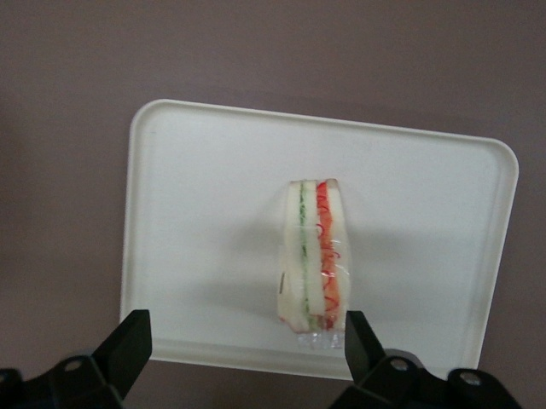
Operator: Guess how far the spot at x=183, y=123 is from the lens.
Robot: 32.5 centimeters from the camera.
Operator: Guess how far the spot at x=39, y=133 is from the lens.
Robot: 32.8 centimeters from the camera.
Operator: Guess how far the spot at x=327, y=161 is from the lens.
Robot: 32.9 centimeters from the camera.
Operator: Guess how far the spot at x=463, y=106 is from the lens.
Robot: 32.3 centimeters from the camera.
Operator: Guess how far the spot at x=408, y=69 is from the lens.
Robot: 31.9 centimeters from the camera.
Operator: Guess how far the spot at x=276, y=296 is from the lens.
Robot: 34.8 centimeters from the camera.
